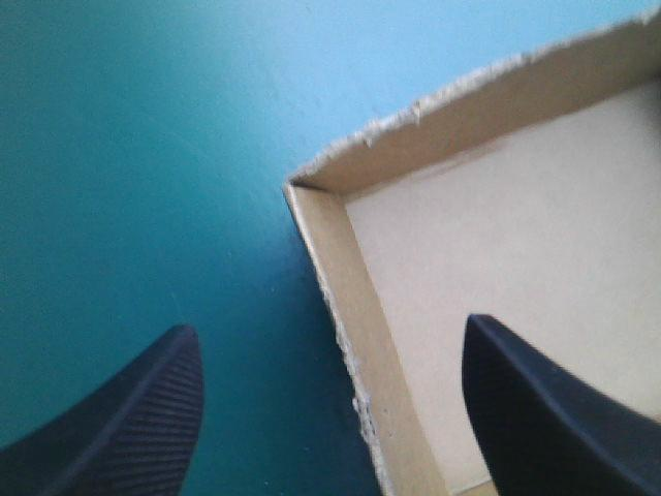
**Tell me which of pixel (333, 229) and the teal-green cover at (123, 155) is more distant from the lens.**
the teal-green cover at (123, 155)

**At what distance from the camera does the tray at (515, 226) appear (cm)? Spell it out.**
thirty centimetres

**Checking: how far is pixel (508, 52) from my camera right now (cm)? Spell it out.**
thirty-one centimetres

**how far away is pixel (279, 216) from the camera in this shot
[cm] Spell it out.**
thirty centimetres

**what depth is pixel (149, 28) at
[cm] Spell it out.**
thirty-one centimetres

**Estimate the camera's range to pixel (22, 422). [cm] Spell it out.**
twenty-nine centimetres

**camera to pixel (209, 393) distance pls
[cm] Spell it out.**
thirty centimetres

**Are the camera and pixel (598, 303) separated by more than 20 centimetres? Write 1 for yes and 0 for no.**
1

